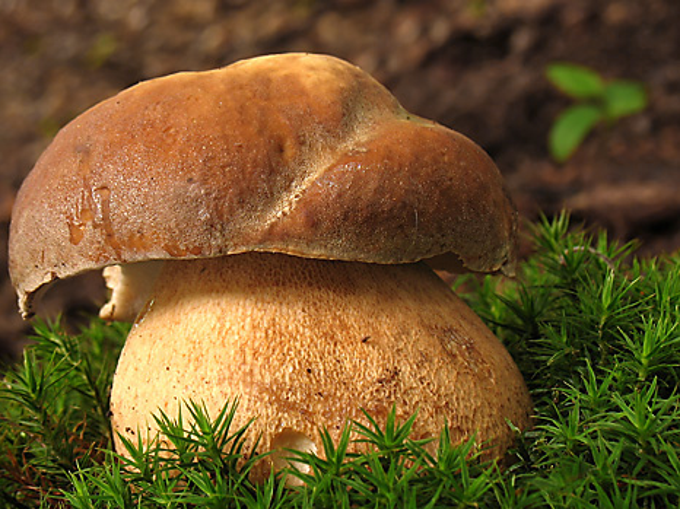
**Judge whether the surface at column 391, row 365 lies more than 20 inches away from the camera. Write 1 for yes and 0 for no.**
0

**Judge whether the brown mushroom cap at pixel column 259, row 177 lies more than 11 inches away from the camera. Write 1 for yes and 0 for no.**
0

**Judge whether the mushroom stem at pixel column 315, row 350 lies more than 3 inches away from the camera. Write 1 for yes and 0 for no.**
1

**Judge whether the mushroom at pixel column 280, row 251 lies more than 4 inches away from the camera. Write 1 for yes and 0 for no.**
1

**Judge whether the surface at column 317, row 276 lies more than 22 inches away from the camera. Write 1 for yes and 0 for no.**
0

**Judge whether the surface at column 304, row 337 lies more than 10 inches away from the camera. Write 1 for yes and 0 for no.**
0

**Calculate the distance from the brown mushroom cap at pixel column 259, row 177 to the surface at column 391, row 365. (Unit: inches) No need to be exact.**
2 inches

